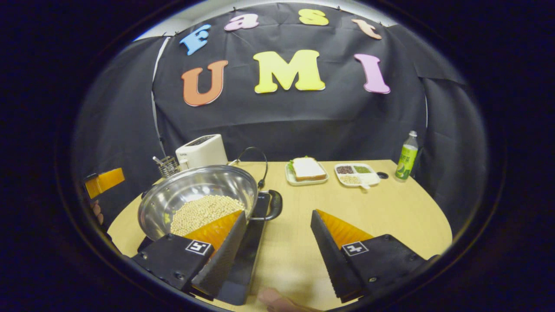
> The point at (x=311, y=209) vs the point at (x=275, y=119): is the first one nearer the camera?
yep
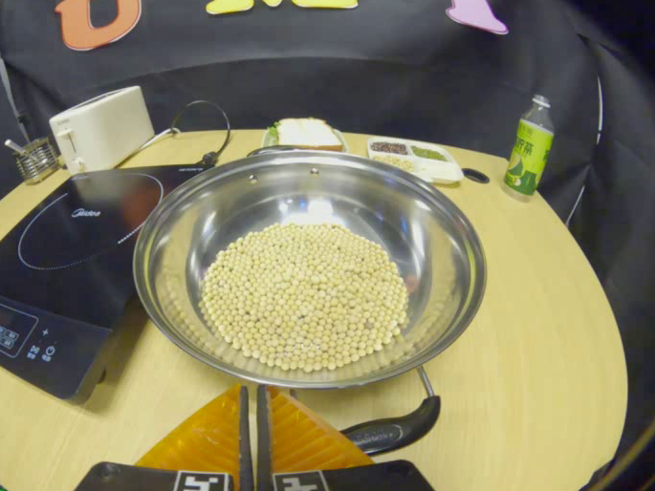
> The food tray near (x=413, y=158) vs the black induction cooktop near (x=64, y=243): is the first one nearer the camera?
nope
